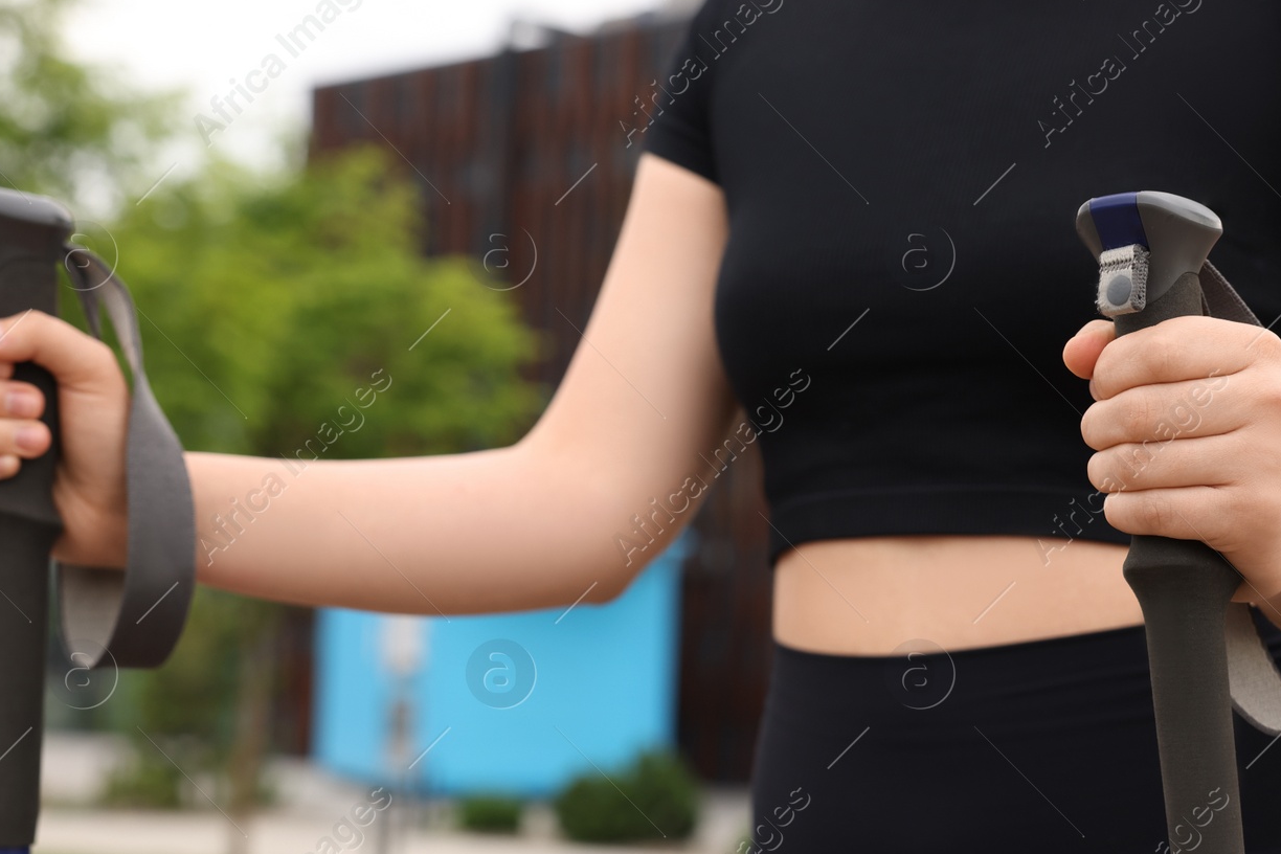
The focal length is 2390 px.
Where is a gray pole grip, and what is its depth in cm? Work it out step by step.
Location: (15, 518)
Endpoints: (9, 845), (15, 192)
Apparent size = √((15 − 9)² + (845 − 192)²) = 653 px
Real size ≈ 27.1 cm
Depth = focal length × real size / apparent size = 2390 × 27.1 / 653 = 99.2 cm
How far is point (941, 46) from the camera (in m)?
1.07
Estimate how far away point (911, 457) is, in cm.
101.7
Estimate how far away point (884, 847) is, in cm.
100.2
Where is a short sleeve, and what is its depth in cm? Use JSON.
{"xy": [688, 96], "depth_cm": 118.5}
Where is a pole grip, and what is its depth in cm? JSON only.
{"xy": [1185, 601], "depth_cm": 84.1}
